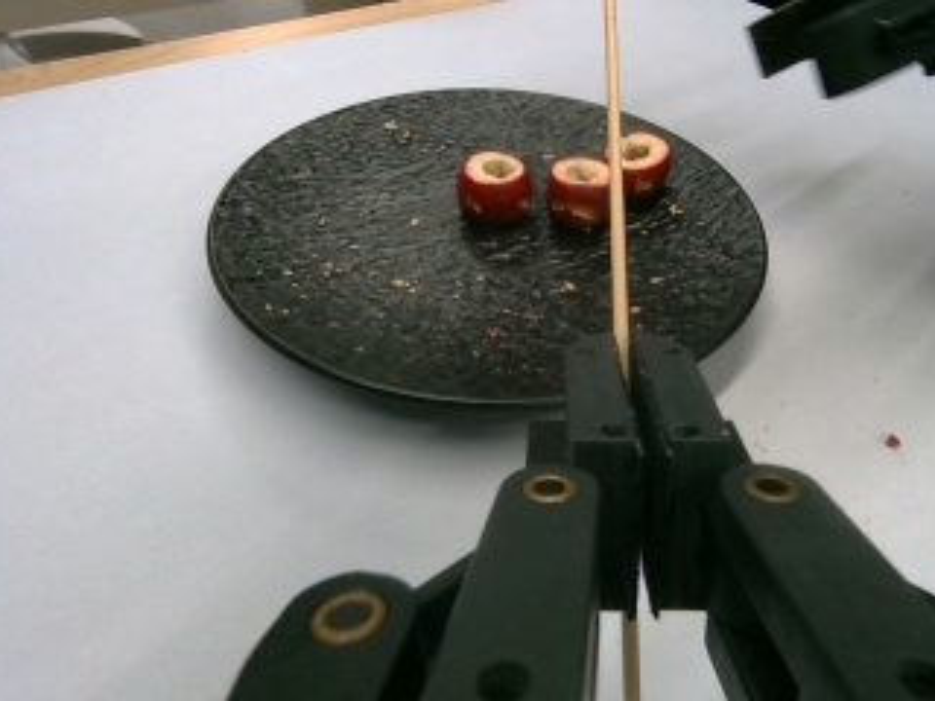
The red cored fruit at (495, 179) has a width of 28 mm.
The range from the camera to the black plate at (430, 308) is 221 mm.
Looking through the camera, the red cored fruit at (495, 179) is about 251 mm away.
